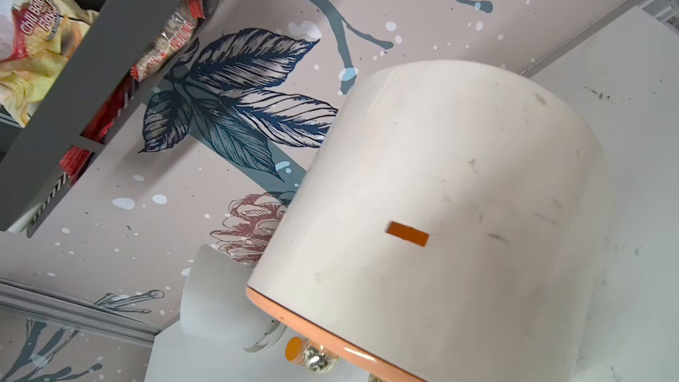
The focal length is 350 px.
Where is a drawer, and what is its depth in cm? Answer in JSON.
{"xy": [444, 160], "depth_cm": 18.9}
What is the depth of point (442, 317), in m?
0.165
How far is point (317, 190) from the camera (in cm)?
21.9
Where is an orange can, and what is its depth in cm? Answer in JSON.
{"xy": [292, 348], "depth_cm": 50.1}
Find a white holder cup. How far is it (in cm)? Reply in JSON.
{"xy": [214, 294], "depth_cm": 48.9}
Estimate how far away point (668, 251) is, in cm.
31.1
